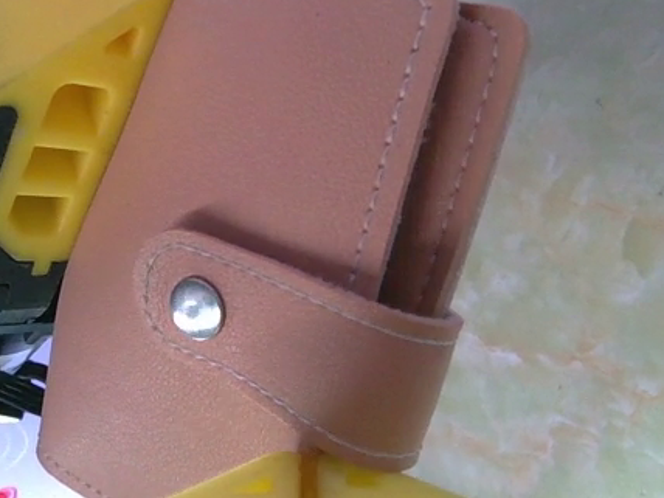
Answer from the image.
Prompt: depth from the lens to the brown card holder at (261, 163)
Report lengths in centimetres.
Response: Estimated at 9.1 cm.

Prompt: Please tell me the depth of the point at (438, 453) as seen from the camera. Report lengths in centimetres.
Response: It's about 29.3 cm away.

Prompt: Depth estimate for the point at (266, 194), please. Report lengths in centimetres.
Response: Close to 9.0 cm.

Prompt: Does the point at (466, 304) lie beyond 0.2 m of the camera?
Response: yes

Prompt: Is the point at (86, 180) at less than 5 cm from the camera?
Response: no

